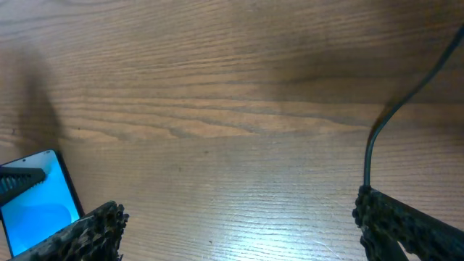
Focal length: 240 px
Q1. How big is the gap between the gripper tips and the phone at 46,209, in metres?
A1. 0.315

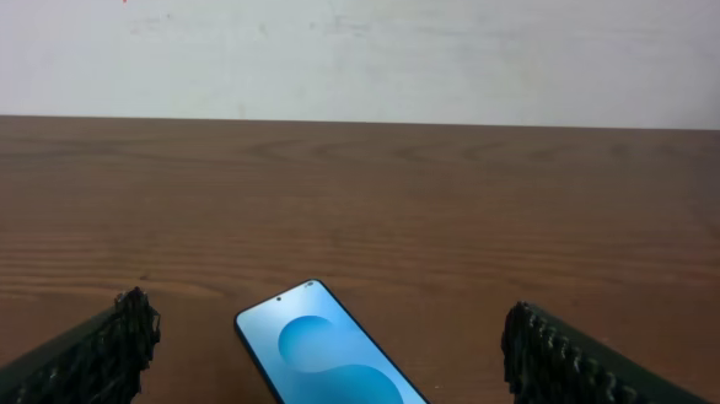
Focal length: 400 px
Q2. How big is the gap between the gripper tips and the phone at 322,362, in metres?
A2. 0.187

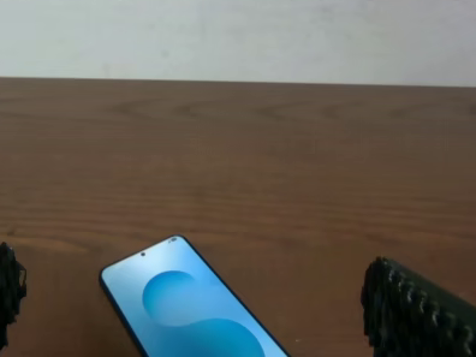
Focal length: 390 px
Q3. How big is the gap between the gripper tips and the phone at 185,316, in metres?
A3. 0.187

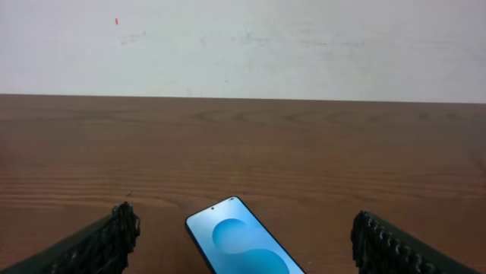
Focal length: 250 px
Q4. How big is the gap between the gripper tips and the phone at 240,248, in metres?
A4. 0.187

